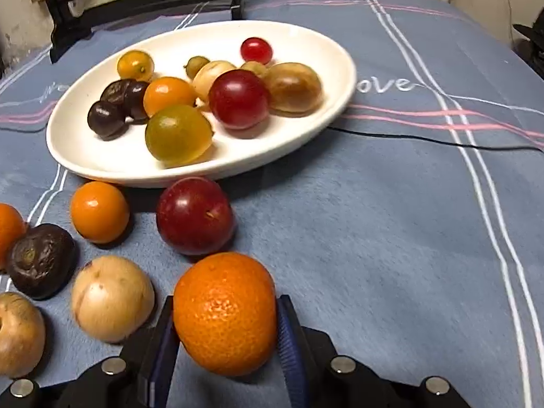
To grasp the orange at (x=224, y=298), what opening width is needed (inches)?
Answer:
It measures about 1.3in.
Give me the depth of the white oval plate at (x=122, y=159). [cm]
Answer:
I'd say 22.1cm.
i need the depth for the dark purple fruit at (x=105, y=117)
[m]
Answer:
Estimated at 0.227m.
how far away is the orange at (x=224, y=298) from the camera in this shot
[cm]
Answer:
Somewhere near 9.8cm.
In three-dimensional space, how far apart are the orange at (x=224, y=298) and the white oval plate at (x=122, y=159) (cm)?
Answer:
It's about 16.1cm.
